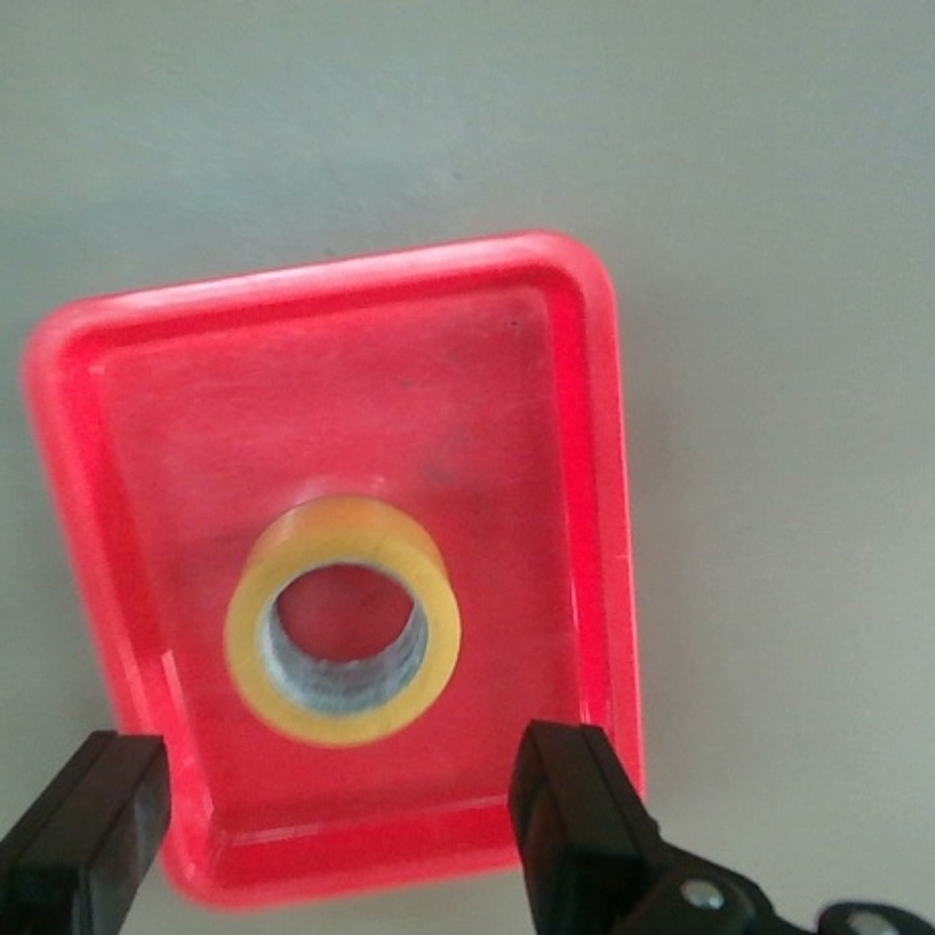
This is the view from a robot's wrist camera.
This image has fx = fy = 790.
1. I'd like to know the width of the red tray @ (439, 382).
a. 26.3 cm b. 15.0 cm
a. 26.3 cm
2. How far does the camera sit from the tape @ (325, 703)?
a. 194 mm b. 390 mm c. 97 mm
b. 390 mm
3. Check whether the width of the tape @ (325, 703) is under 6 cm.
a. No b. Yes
a. No
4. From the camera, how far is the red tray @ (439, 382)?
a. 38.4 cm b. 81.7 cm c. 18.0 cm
a. 38.4 cm
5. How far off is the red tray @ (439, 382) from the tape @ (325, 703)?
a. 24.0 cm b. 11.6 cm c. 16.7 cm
c. 16.7 cm
